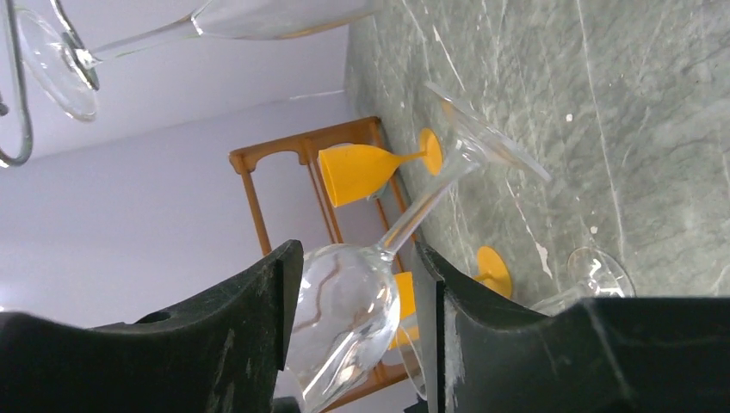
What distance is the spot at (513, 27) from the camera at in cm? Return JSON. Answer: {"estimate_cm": 33.1}
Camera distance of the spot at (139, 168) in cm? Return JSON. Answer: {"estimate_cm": 89.2}
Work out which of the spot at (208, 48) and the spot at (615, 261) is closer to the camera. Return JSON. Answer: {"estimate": "spot at (615, 261)"}
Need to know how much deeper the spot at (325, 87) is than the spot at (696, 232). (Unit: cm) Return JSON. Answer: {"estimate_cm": 77.7}
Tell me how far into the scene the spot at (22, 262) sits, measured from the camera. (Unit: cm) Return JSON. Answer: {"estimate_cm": 79.9}
